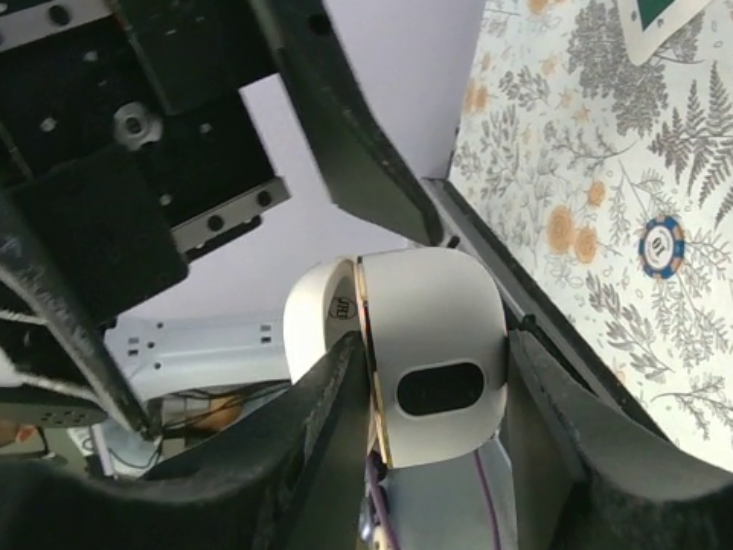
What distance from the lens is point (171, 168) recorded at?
237mm

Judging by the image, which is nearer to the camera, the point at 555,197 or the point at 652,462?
the point at 652,462

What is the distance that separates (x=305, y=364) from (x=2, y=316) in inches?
3.97

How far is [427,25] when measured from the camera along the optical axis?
2.506 feet

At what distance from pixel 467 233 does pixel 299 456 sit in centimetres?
61.6

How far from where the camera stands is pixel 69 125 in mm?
220

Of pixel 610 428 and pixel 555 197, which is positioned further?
pixel 555 197

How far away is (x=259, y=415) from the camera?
0.321 feet

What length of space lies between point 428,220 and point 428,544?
693 mm

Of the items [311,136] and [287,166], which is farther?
[287,166]

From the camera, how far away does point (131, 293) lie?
22.7 centimetres

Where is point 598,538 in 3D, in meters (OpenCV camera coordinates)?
(0.022, 0.025, 0.060)

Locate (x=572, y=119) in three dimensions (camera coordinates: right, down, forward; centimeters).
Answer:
(16.2, -12.2, 50.1)

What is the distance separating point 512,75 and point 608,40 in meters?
0.156

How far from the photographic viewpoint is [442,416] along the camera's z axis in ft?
0.461

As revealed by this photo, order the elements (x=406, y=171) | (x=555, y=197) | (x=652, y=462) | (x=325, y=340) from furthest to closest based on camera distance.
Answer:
(x=555, y=197), (x=406, y=171), (x=325, y=340), (x=652, y=462)

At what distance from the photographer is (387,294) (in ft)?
0.440

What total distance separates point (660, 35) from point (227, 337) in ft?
1.282

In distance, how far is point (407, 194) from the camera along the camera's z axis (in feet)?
0.602

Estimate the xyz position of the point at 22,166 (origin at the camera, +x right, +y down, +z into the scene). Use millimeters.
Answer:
(-107, -34, 217)

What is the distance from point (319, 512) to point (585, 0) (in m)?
0.497

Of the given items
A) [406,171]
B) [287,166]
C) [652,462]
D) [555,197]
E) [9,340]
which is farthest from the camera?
[287,166]

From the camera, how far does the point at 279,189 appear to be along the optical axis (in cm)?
24.9
